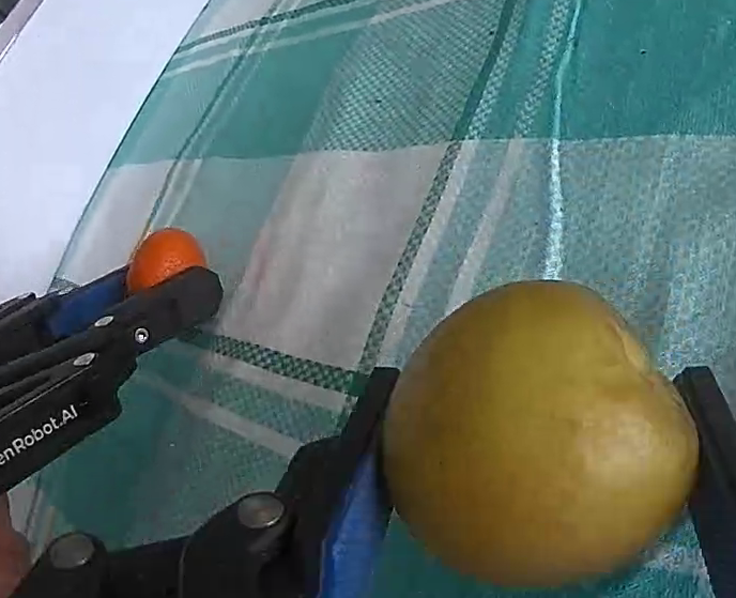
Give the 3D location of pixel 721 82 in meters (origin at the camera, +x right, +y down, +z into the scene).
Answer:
(0.090, -0.055, 0.145)

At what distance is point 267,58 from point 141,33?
141 millimetres

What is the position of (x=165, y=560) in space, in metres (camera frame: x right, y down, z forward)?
(-0.028, 0.034, 0.080)

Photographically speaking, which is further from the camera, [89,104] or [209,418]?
[89,104]

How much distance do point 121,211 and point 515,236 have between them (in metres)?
0.248

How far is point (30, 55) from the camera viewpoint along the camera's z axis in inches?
13.46

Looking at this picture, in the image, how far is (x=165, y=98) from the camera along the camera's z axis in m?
0.383

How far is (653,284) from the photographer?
0.135m

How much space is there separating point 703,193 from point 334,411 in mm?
110

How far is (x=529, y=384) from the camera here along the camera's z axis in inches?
3.27

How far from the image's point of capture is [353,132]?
9.24 inches

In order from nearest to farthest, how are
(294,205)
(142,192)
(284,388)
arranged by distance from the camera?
(284,388)
(294,205)
(142,192)

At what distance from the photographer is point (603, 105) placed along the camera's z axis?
0.167m

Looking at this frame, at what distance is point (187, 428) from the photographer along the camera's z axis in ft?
0.708

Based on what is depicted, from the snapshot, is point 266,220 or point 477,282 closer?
point 477,282

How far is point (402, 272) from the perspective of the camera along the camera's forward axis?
185 millimetres

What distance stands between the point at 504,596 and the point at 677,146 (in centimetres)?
11.4

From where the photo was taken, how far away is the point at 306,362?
19.3 centimetres

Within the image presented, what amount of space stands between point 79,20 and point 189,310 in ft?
0.831

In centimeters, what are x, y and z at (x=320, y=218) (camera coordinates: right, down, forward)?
(-1.6, -2.6, 22.1)

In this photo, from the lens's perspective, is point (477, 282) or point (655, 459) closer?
point (655, 459)

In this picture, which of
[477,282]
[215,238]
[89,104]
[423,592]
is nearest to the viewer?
[423,592]
